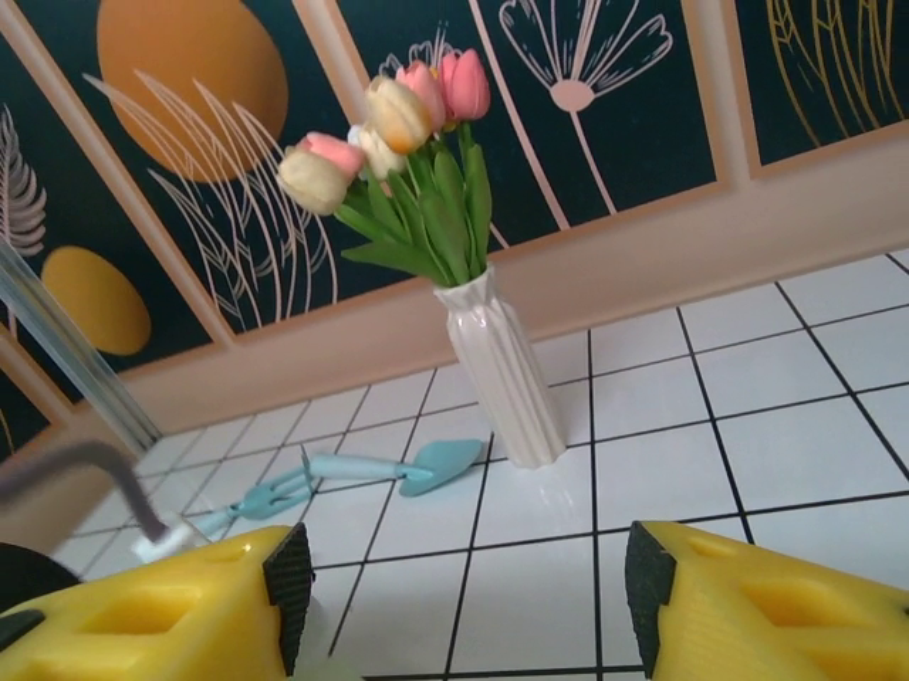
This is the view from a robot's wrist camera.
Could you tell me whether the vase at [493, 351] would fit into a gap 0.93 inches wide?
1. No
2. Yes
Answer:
1. No
